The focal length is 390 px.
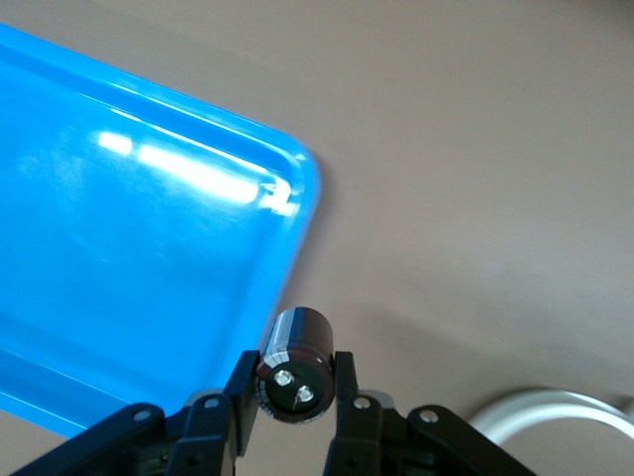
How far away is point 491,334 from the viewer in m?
0.30

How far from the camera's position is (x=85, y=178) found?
0.30 metres

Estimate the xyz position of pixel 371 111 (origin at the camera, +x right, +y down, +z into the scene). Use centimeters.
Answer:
(4.0, -10.0, 29.2)

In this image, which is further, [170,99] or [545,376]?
[545,376]

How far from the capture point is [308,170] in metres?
0.27

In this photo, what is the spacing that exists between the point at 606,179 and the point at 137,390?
40.1 cm

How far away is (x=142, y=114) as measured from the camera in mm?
295

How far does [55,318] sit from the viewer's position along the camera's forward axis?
0.31m

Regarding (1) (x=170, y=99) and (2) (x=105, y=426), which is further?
(1) (x=170, y=99)

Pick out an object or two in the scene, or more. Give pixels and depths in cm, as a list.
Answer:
- capacitor (296, 365): 13.5 cm

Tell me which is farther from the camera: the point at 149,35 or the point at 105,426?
the point at 149,35

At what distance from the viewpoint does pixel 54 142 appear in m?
0.30

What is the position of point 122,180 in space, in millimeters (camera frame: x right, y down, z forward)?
(-157, -49, 302)

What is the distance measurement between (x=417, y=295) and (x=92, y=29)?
12.92 inches

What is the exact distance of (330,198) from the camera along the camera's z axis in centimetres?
29.6

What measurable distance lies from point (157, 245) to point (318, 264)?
0.13 meters

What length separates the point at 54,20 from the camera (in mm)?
300

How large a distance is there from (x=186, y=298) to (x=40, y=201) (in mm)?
142
